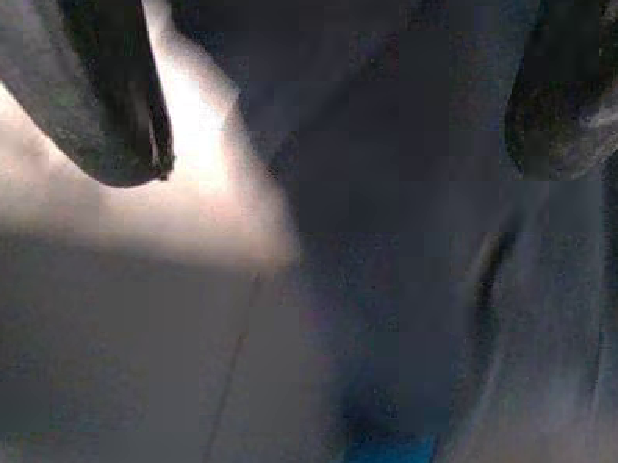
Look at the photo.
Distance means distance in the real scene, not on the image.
As the crow flies, the point at (540, 174) to the point at (33, 33) is 0.076 m.
From the viewpoint of this photo, the point at (595, 146) is 0.082 m away.
From the viewpoint of this photo, the point at (33, 33) is 0.060 m away.
In this photo, of the point at (540, 174) and the point at (96, 116), the one closer to the camera is the point at (96, 116).
